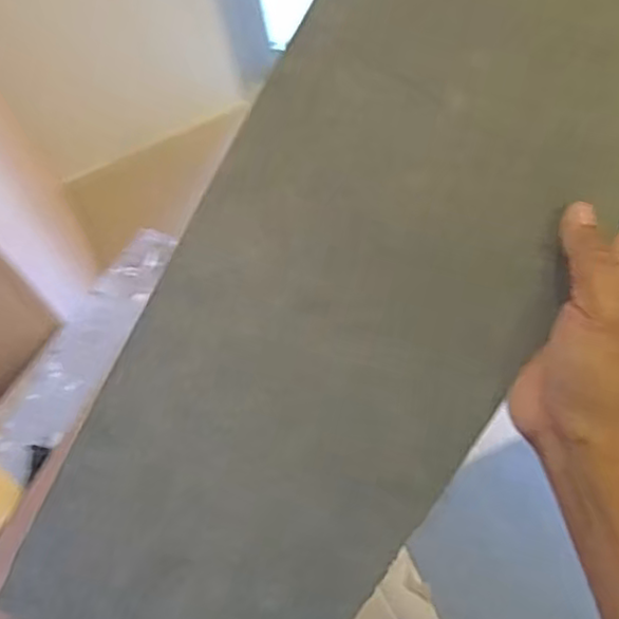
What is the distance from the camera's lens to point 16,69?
167.6cm

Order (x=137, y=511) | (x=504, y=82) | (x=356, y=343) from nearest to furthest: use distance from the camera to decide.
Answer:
(x=504, y=82)
(x=356, y=343)
(x=137, y=511)

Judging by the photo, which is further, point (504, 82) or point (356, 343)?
point (356, 343)

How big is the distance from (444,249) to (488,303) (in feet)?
0.131

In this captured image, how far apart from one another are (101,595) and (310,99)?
1.144 feet

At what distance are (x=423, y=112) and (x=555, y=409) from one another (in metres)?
0.176

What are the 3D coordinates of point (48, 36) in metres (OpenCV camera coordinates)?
(-0.600, -0.634, 1.654)

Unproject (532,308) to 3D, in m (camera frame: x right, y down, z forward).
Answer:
(0.128, 0.000, 0.383)

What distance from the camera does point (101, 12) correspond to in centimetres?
168.0

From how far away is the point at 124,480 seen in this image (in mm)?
451

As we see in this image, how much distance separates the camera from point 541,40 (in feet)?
1.177

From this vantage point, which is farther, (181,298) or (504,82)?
(181,298)

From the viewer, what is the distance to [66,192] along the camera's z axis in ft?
6.101

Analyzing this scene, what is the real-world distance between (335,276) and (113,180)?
160.3 cm

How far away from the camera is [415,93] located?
37.5 cm

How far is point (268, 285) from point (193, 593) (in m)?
0.212

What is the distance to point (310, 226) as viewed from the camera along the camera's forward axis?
400mm

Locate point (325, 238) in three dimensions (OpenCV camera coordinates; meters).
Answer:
(0.011, -0.041, 0.399)

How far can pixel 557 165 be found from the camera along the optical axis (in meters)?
0.365

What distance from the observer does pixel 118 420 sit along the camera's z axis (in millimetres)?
442

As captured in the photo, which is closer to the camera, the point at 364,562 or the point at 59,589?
the point at 364,562

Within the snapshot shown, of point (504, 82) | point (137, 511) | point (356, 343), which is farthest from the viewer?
point (137, 511)

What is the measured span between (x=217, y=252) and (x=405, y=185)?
117mm
